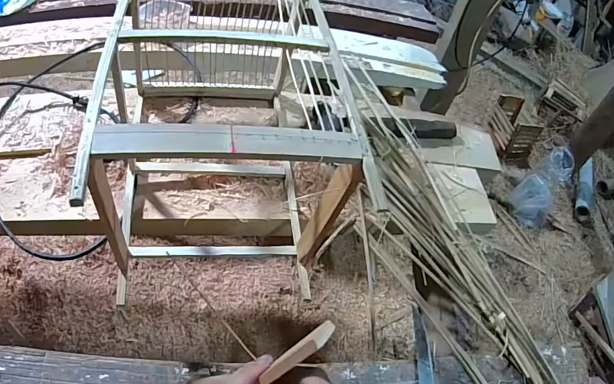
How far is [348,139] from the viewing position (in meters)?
0.329

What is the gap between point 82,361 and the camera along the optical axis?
1.154ft

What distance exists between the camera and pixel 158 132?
11.15 inches

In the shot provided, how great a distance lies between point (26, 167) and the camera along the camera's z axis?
485 mm

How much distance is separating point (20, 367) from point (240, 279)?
23.99 inches

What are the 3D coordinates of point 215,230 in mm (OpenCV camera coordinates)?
(-210, 87, 935)

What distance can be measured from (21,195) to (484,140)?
30.83 inches

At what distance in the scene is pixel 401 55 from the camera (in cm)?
81.9

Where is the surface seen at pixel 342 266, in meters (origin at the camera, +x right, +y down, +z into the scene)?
(0.094, 0.193, 1.068)

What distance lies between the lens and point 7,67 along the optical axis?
2.009ft

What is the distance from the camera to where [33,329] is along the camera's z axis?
0.670 meters

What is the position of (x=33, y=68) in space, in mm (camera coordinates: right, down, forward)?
(-495, -250, 626)

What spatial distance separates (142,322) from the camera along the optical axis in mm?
768

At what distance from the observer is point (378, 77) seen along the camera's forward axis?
2.641 ft
